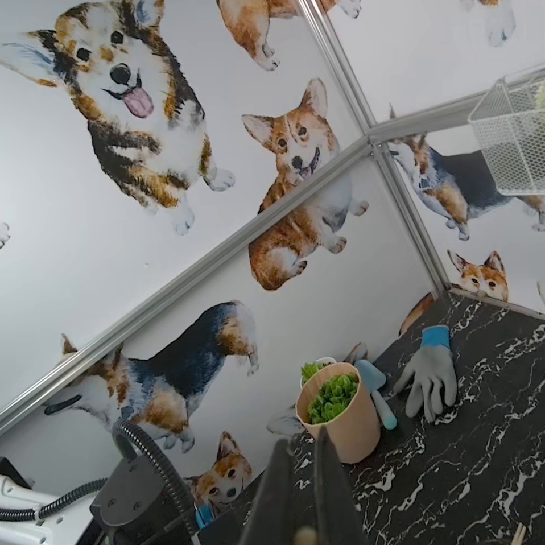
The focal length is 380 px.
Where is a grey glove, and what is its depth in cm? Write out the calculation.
Location: (429, 368)
Opposite edges: (412, 417), (449, 348)
Apparent size = sqrt((449 - 412)**2 + (417 - 348)**2) = 78 px
Physical size ~ 15.7 cm
Distance = focal length * physical size / apparent size = 380 * 15.7 / 78 = 76.5 cm
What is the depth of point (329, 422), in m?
0.648
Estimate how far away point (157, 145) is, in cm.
71.5
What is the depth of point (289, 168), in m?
0.828
